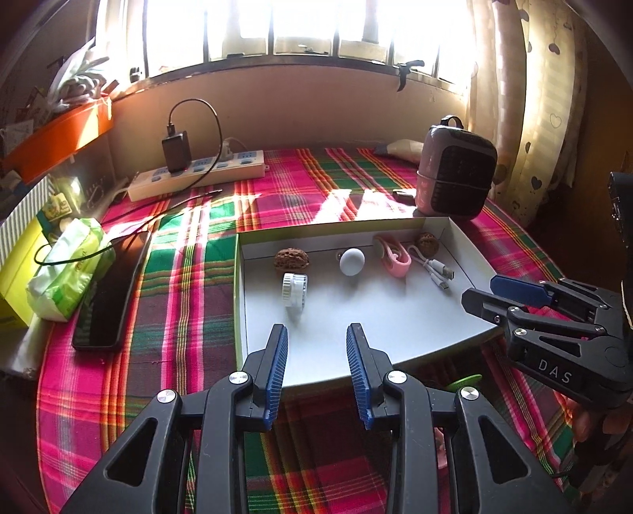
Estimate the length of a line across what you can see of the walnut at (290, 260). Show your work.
True size ≈ 3.0 cm
Edge pixels: (274, 260), (309, 260)
Size in pixels = 309 - 274 = 35 px
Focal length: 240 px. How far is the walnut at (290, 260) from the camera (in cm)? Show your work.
Distance = focal length · true size / size in pixels = 240 · 3.0 / 35 = 20.6 cm
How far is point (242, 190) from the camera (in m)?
0.344
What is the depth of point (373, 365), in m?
0.085
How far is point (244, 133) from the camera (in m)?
0.457
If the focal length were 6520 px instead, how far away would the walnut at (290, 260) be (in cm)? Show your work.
Distance = focal length · true size / size in pixels = 6520 · 3.0 / 35 = 558.9 cm
